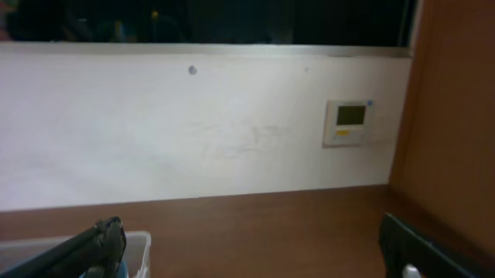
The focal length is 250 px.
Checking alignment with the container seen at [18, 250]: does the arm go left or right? left
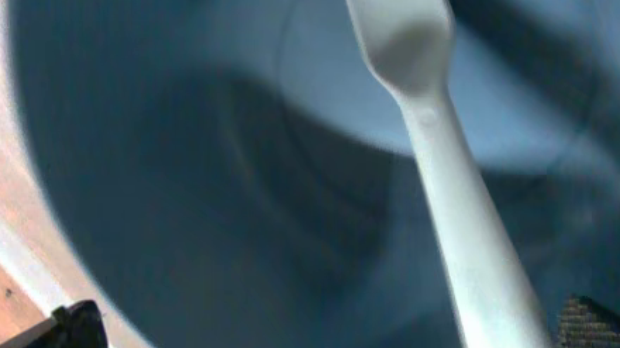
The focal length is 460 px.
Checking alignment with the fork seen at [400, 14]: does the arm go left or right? right
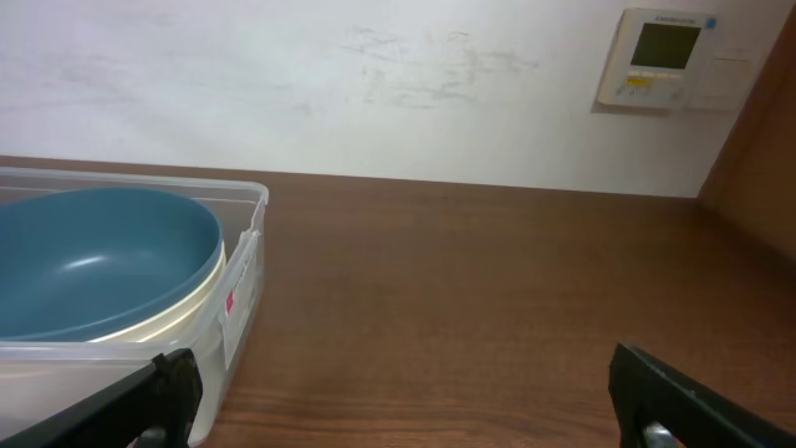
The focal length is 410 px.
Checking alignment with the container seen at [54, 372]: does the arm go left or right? left
